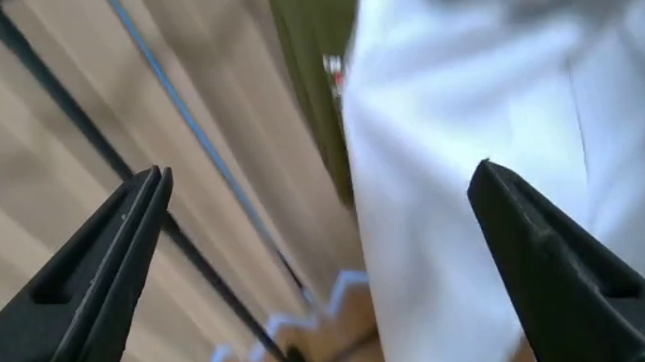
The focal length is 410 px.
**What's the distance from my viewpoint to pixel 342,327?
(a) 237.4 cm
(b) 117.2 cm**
b

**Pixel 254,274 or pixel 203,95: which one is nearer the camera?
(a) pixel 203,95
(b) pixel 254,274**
a

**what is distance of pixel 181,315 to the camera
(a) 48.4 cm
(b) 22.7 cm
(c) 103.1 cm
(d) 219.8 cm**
c

